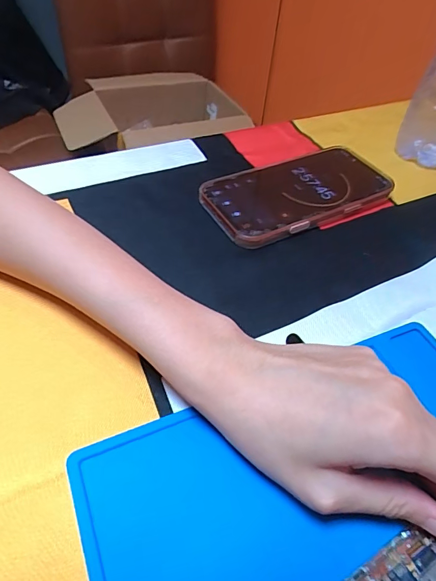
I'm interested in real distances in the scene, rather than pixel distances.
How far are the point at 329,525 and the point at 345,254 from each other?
0.192 metres

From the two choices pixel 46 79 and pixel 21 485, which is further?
pixel 46 79

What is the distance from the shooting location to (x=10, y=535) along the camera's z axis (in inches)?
6.79

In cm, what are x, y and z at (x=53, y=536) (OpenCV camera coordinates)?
(-7.2, 10.7, 17.5)

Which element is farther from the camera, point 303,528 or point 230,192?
point 230,192

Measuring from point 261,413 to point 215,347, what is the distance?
0.124 feet

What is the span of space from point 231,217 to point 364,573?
238 millimetres

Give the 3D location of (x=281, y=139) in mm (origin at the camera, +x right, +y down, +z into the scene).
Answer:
(67, -159, 422)

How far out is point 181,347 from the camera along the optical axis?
0.193 metres

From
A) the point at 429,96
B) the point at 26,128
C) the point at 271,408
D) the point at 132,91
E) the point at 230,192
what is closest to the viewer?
the point at 271,408

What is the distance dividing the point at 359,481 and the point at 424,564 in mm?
44

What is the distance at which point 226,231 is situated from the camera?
31.4 cm

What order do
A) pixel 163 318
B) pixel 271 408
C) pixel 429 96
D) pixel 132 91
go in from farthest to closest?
pixel 132 91
pixel 429 96
pixel 163 318
pixel 271 408

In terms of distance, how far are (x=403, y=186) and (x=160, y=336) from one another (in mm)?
302

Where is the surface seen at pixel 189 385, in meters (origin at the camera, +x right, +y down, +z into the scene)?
(-0.013, 0.045, 0.189)

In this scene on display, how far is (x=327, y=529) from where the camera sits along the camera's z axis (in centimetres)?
18.3

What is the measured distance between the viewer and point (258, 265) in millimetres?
293

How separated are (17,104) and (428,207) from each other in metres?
1.101

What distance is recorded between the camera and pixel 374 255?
1.025 feet

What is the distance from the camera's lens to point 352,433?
0.506ft

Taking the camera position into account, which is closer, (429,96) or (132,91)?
(429,96)

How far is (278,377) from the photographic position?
18.3 centimetres

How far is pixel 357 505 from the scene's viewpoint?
169 millimetres
